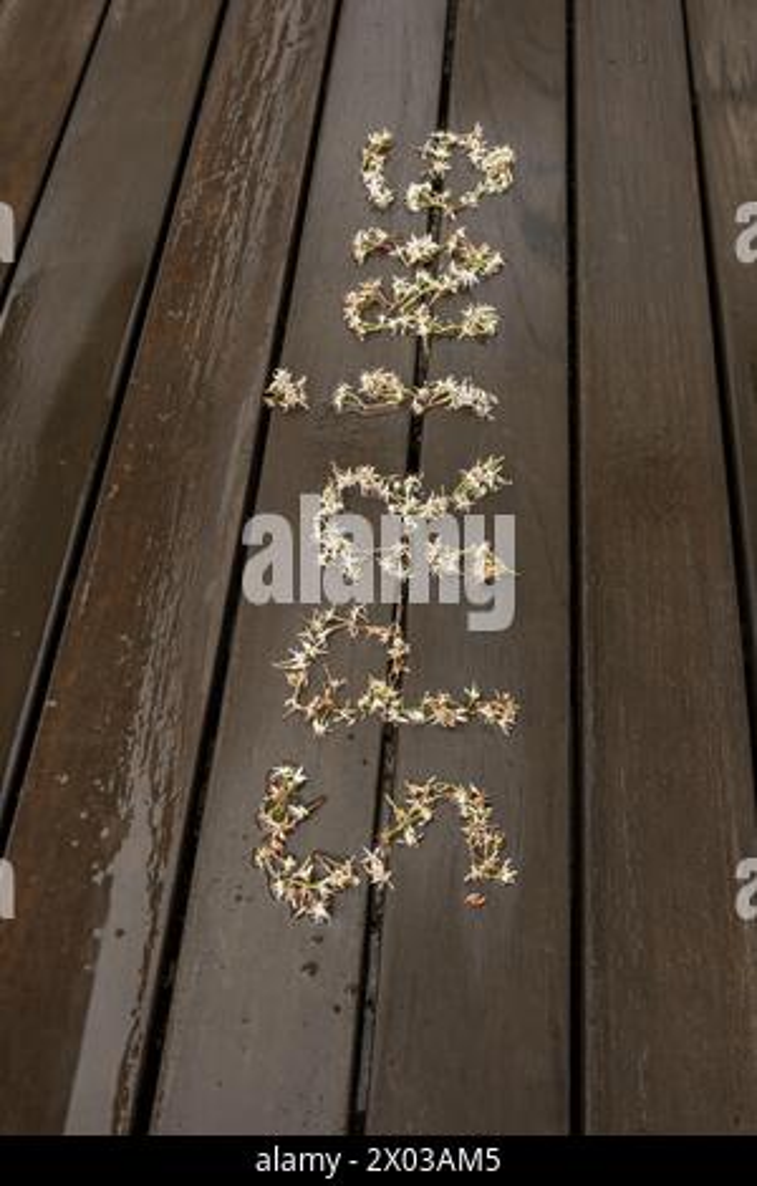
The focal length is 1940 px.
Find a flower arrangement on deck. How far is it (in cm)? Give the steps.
Location: (415, 505)
Edges: (316, 922), (437, 135)
Size in the image = √((437 - 316)² + (922 - 135)²) = 796 px
Real size ≈ 47.0 cm
Depth = focal length × real size / size in the image = 1940 × 47.0 / 796 = 114.5 cm
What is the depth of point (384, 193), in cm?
128.0
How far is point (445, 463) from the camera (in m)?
1.161
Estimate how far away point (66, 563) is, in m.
1.134
